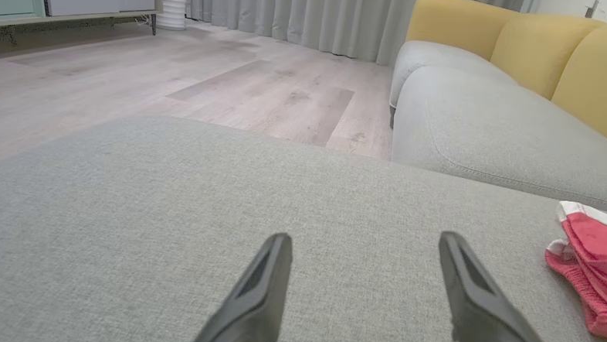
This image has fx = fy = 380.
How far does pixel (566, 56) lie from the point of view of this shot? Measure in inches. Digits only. 58
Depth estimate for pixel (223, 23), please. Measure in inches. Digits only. 151
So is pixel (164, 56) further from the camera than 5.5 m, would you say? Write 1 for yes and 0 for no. 0
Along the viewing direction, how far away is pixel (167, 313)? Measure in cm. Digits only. 21
